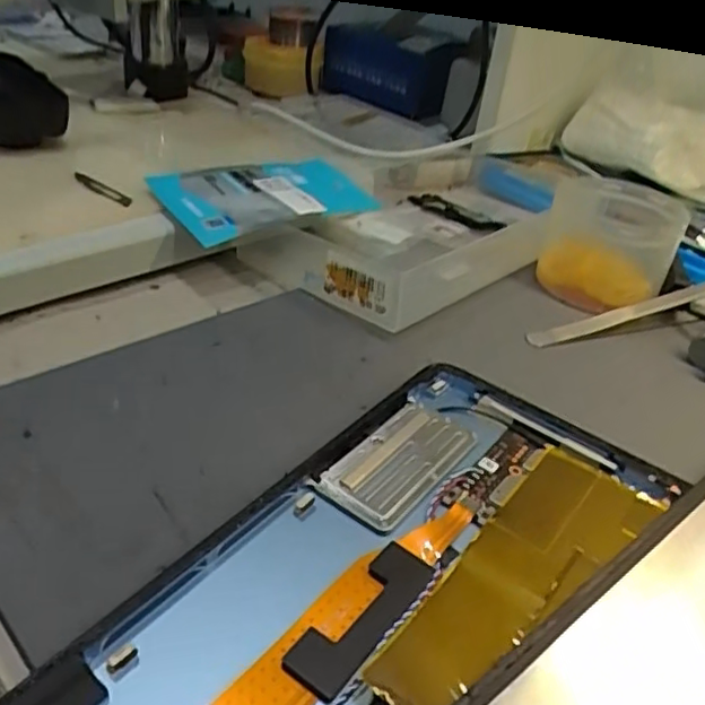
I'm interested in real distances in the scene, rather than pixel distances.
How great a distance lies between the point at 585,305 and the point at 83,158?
10.89 inches

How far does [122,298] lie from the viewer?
33.0cm

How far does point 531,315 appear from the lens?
34.4 cm

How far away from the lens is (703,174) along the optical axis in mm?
489

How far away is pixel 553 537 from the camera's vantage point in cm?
21.7

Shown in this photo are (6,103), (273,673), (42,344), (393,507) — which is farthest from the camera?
(6,103)

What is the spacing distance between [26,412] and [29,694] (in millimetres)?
111

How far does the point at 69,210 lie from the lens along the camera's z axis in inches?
13.22

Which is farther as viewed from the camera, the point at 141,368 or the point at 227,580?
the point at 141,368

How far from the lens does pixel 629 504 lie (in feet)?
0.769

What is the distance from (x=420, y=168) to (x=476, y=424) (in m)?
0.239

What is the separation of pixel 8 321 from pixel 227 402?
4.23 inches

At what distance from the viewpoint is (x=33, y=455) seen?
0.232 metres

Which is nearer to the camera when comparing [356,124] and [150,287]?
[150,287]

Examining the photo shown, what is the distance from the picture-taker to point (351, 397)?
29.6 cm

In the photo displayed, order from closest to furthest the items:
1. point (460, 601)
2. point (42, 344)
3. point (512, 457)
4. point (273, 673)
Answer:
point (273, 673)
point (460, 601)
point (512, 457)
point (42, 344)

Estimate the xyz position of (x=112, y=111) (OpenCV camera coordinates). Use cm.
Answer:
(-16.1, -16.2, 48.2)

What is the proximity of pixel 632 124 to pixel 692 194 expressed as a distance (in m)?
0.061

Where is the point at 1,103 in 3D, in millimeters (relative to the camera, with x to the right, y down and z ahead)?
(-224, -159, 458)

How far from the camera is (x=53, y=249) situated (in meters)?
0.309

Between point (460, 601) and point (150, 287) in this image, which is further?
point (150, 287)

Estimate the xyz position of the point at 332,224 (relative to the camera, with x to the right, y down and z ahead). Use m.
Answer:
(-0.011, -0.071, 0.398)

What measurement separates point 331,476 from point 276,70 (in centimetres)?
47.6
